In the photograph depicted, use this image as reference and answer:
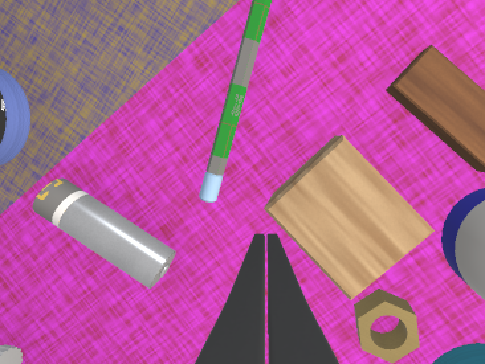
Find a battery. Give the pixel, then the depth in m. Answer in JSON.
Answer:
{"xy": [104, 231], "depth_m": 0.167}

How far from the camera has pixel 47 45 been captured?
18.2cm

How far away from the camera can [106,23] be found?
0.571ft

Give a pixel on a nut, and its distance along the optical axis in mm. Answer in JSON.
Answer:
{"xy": [393, 337], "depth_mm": 161}

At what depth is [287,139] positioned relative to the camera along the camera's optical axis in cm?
16.4

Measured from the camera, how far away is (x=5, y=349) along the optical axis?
0.656ft

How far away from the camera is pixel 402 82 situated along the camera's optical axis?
13.6cm

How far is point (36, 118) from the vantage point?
189mm

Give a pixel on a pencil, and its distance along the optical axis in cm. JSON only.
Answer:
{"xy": [245, 58], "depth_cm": 15.4}

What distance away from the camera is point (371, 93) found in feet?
0.502

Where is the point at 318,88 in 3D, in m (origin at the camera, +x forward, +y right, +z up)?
(0.158, 0.038, 0.046)

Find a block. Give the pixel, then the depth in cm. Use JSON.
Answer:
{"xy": [346, 216], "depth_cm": 12.4}

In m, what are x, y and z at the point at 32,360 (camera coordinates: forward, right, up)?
(0.210, -0.119, -0.101)

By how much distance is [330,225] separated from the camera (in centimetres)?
12.6
